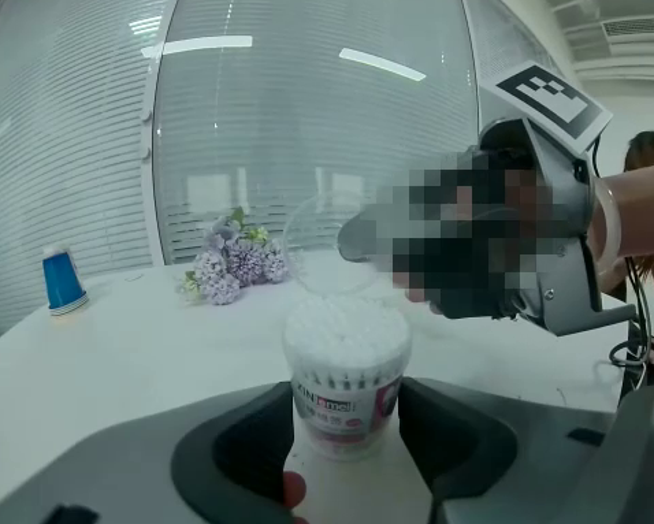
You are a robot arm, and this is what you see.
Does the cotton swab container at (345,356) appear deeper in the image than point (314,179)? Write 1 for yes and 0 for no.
0
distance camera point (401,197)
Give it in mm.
Roughly 105 mm
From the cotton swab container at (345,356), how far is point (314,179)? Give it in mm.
Roughly 529 mm
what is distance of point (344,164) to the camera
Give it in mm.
Roughly 544 mm
